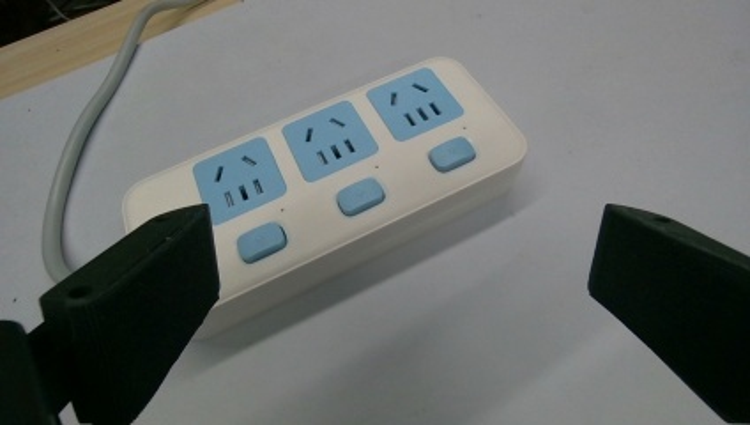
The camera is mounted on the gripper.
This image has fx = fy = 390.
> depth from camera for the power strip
I'd estimate 6.1 inches.
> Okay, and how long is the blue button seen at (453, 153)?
My estimate is 0.7 inches.
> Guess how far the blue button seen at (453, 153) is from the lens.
Somewhere near 6.1 inches.
